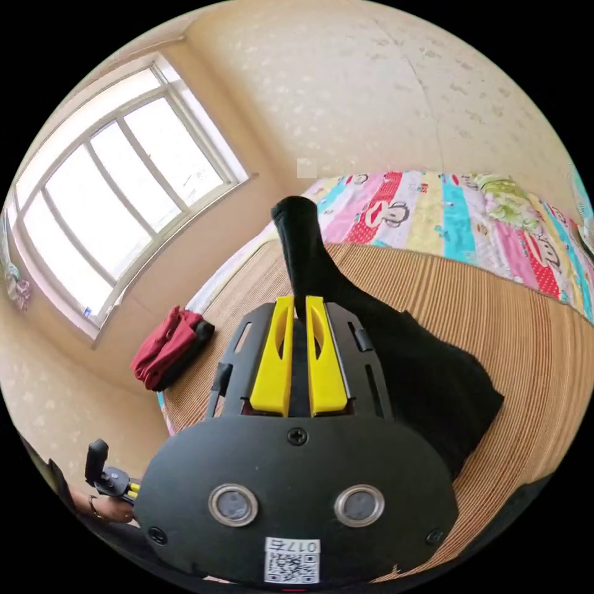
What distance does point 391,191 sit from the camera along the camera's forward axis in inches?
28.78

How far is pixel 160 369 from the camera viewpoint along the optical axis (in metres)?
0.50

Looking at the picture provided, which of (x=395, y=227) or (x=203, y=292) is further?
(x=203, y=292)

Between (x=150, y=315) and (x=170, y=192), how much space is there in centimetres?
103.5

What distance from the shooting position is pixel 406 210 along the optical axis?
23.27 inches

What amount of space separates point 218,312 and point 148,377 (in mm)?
390

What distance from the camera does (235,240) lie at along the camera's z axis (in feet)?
4.57

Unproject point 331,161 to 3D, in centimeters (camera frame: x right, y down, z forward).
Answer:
(30.5, -114.1, 110.0)

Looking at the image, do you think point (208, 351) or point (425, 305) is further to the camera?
point (208, 351)

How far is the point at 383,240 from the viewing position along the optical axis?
0.54 metres

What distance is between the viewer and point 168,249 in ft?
3.45

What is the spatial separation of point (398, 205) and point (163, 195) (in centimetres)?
169.9

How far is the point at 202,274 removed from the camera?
1280 mm

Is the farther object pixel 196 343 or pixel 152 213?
pixel 152 213

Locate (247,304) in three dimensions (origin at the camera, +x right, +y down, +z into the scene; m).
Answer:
(-0.181, 0.006, 0.649)

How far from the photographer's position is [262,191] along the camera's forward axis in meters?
1.41

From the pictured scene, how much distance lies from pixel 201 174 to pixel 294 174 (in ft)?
2.92
